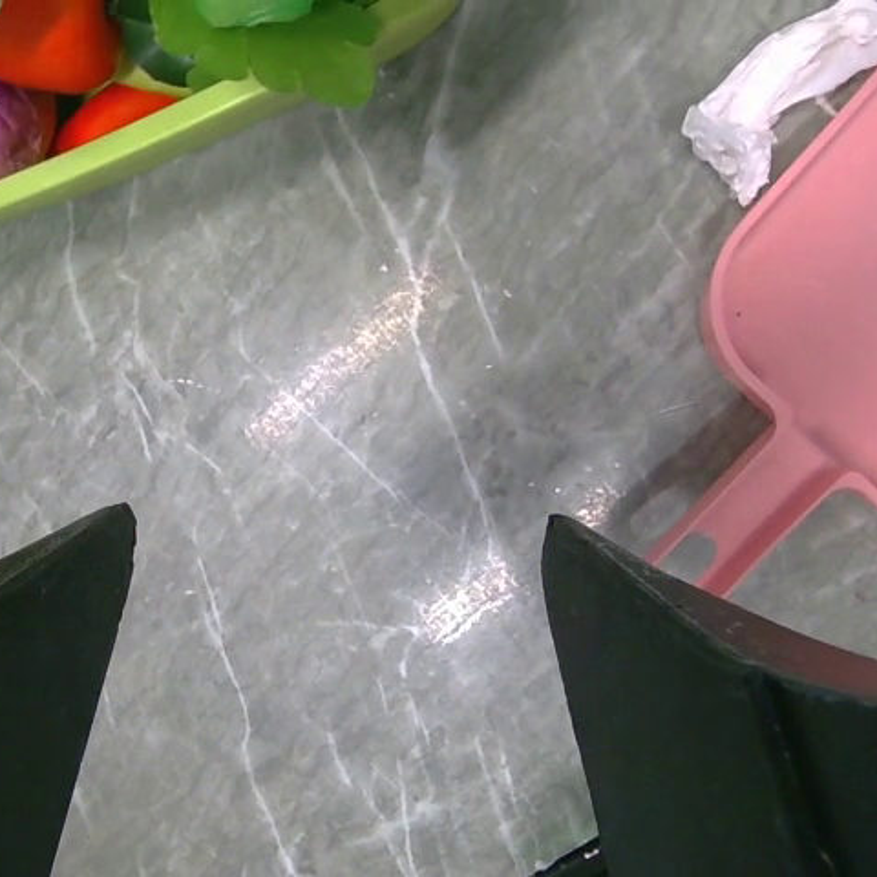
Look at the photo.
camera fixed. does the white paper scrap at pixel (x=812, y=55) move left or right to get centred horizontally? left
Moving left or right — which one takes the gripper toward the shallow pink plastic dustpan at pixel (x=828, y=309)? right
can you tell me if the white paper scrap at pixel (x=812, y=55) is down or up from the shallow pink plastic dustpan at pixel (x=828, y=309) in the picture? up
